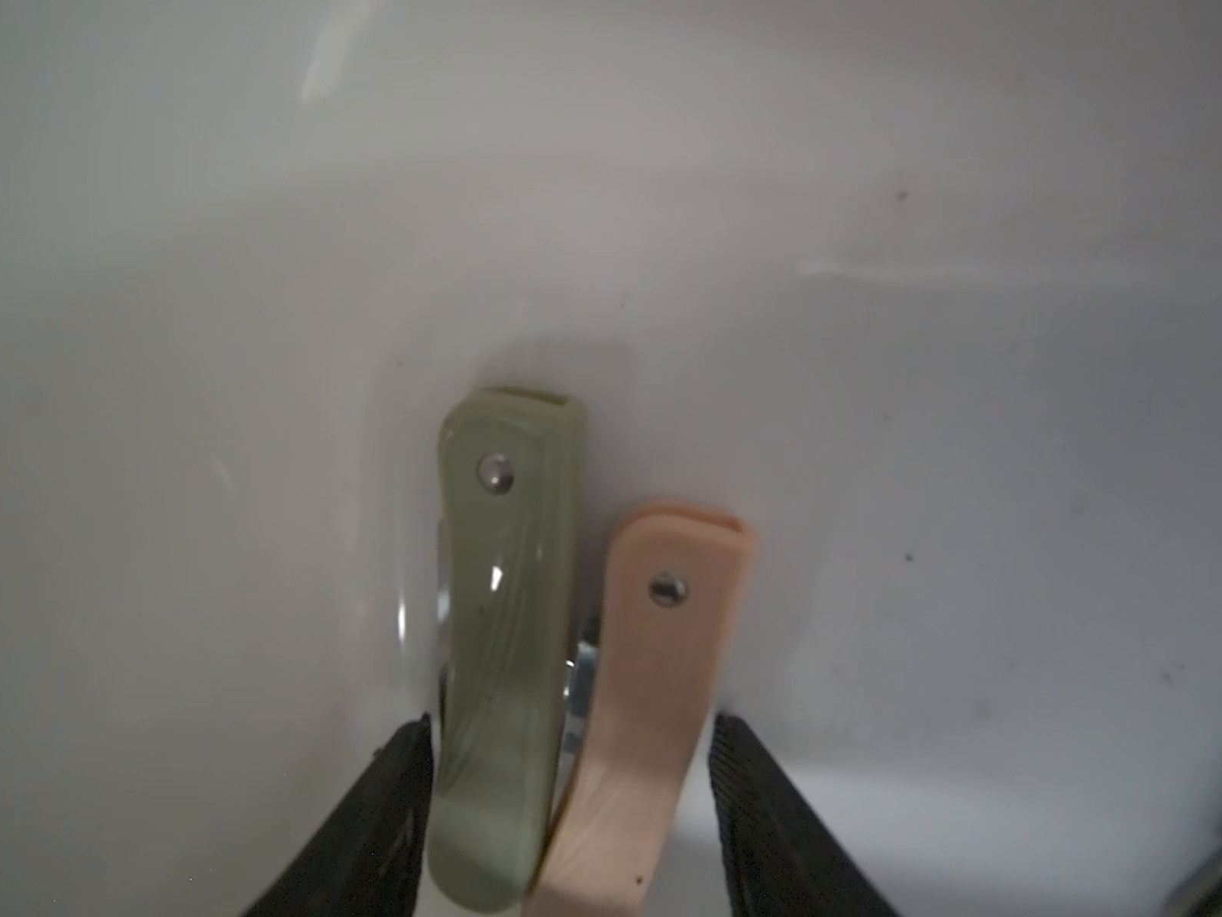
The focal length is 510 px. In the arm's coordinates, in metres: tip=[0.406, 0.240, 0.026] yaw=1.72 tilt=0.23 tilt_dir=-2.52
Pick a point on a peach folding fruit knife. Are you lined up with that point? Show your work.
Peach folding fruit knife: pixel (648, 676)
Where the gripper would land: (574, 752)
Error right in the picture ≈ 0.013 m
Error up in the picture ≈ 0.018 m
Picture right, in the arm's axes = (cos(yaw), sin(yaw)) = (cos(1.72), sin(1.72)) = (-0.149, 0.989)
Picture up, in the arm's axes = (-sin(yaw), cos(yaw)) = (-0.989, -0.149)
Move = error right × picture right + error up × picture up = 0.013 × (-0.149, 0.989) + 0.018 × (-0.989, -0.149) = (-0.020, 0.010) m
Target = tip + move = (0.406, 0.240) + (-0.020, 0.010) = (0.386, 0.250) m
Length of the move = √((-0.020)² + 0.010²) = 0.022 m
Lined up (within 0.02 m)? 0.022 ≥ 0.02, so no
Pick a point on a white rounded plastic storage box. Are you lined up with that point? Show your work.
White rounded plastic storage box: pixel (965, 355)
Where the gripper would land: (574, 752)
Error right in the picture ≈ 0.057 m
Error up in the picture ≈ 0.068 m
Picture right, in the arm's axes = (cos(yaw), sin(yaw)) = (cos(1.72), sin(1.72)) = (-0.149, 0.989)
Picture up, in the arm's axes = (-sin(yaw), cos(yaw)) = (-0.989, -0.149)
Move = error right × picture right + error up × picture up = 0.057 × (-0.149, 0.989) + 0.068 × (-0.989, -0.149) = (-0.076, 0.046) m
Target = tip + move = (0.406, 0.240) + (-0.076, 0.046) = (0.330, 0.286) m
Length of the move = √((-0.076)² + 0.046²) = 0.089 m
Lined up (within 0.02 m)? 0.089 ≥ 0.02, so no
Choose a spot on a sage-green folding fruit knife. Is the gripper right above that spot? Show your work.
Sage-green folding fruit knife: pixel (502, 635)
Where the gripper would land: (574, 752)
Error right in the picture ≈ -0.010 m
Error up in the picture ≈ 0.027 m
Picture right, in the arm's axes = (cos(yaw), sin(yaw)) = (cos(1.72), sin(1.72)) = (-0.149, 0.989)
Picture up, in the arm's axes = (-sin(yaw), cos(yaw)) = (-0.989, -0.149)
Move = error right × picture right + error up × picture up = -0.010 × (-0.149, 0.989) + 0.027 × (-0.989, -0.149) = (-0.025, -0.014) m
Target = tip + move = (0.406, 0.240) + (-0.025, -0.014) = (0.381, 0.226) m
Length of the move = √((-0.025)² + (-0.014)²) = 0.029 m
Lined up (within 0.02 m)? 0.029 ≥ 0.02, so no
